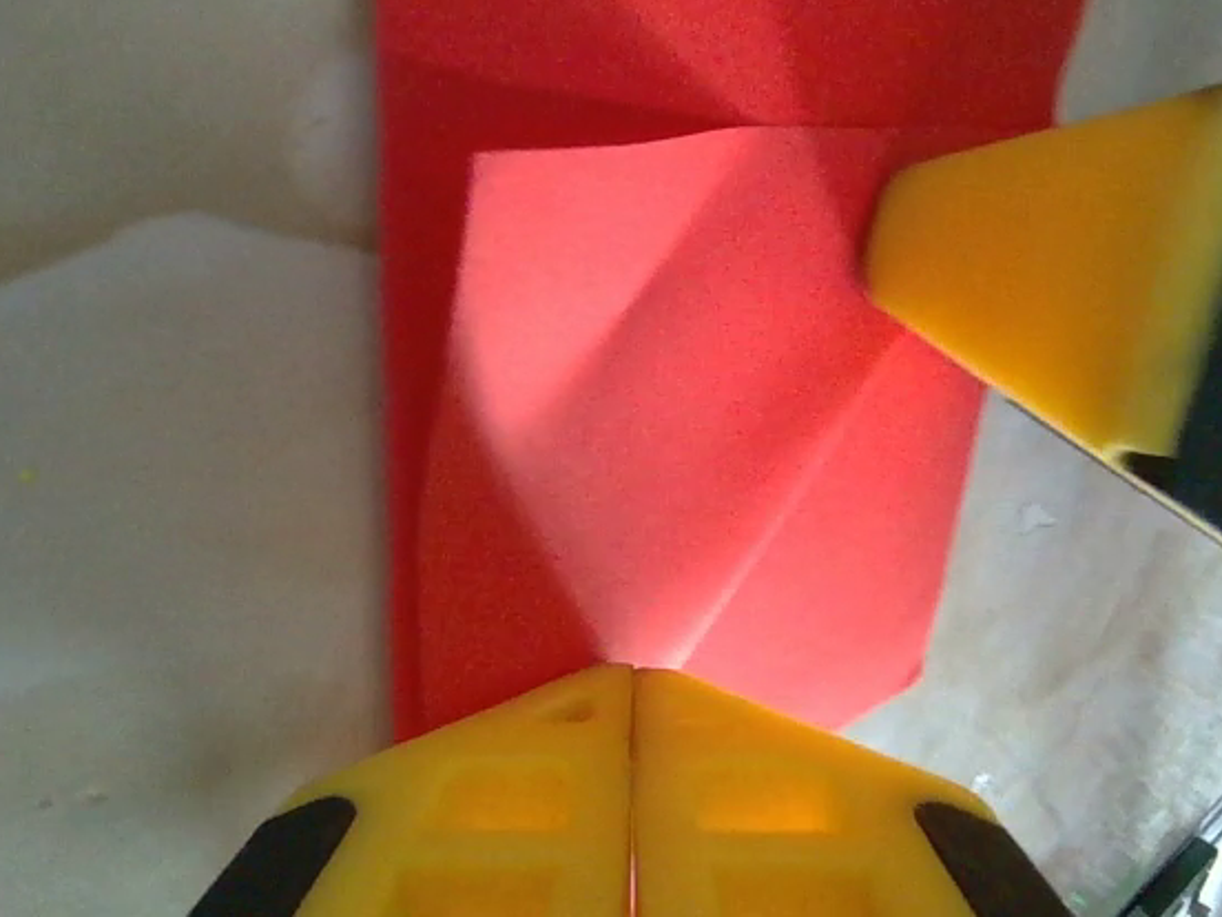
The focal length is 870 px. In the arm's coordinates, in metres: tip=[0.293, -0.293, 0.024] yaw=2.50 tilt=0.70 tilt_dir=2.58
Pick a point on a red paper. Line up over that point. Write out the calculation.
Red paper: at (678, 457)
Where the gripper would land: (596, 677)
Gap right in the picture: about 0.011 m
Gap up in the picture: about 0.025 m
Picture right, in the arm's axes = (cos(yaw), sin(yaw)) = (cos(2.50), sin(2.50)) = (-0.801, 0.598)
Picture up, in the arm's axes = (-sin(yaw), cos(yaw)) = (-0.598, -0.801)
Move = gap right * picture right + gap up * picture up = 0.011 * (-0.801, 0.598) + 0.025 * (-0.598, -0.801) = (-0.024, -0.013) m
Goal = tip + move = (0.293, -0.293) + (-0.024, -0.013) = (0.269, -0.306) m
Length of the move = sqrt((-0.024)^2 + (-0.013)^2) = 0.027 m
Already lined up (within 0.02 m)? 0.027 >= 0.02, so no
